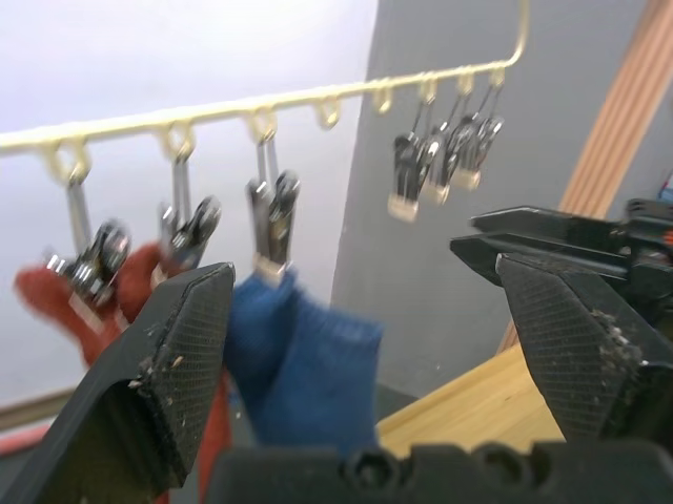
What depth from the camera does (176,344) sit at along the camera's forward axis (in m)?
0.07

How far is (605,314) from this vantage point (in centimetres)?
7.0

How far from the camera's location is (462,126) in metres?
0.23

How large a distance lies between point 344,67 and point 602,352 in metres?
0.93

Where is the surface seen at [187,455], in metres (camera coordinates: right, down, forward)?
(-0.026, 0.037, 0.072)

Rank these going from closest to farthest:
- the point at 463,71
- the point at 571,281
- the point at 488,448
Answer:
the point at 488,448
the point at 571,281
the point at 463,71

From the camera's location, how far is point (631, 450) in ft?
0.17

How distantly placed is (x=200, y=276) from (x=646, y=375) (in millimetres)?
81

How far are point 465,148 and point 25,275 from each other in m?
0.22

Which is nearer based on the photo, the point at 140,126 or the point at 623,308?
the point at 623,308

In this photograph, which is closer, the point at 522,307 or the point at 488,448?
the point at 488,448

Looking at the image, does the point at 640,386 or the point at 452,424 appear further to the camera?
the point at 452,424

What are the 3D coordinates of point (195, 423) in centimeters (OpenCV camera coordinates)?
(-2.6, 3.3, 7.6)

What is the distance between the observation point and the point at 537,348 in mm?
89

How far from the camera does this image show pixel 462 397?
0.37 meters

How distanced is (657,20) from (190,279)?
1.460ft

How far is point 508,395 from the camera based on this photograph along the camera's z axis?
380 millimetres

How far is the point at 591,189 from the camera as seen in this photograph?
0.43m

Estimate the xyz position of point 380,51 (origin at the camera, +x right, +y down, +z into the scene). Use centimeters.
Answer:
(9.7, -41.9, 88.7)

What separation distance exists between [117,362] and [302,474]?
0.109 feet

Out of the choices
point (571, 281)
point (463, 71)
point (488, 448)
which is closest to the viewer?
point (488, 448)

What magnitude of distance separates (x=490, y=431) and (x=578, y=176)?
0.27 metres

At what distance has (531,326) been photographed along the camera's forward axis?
0.301 feet
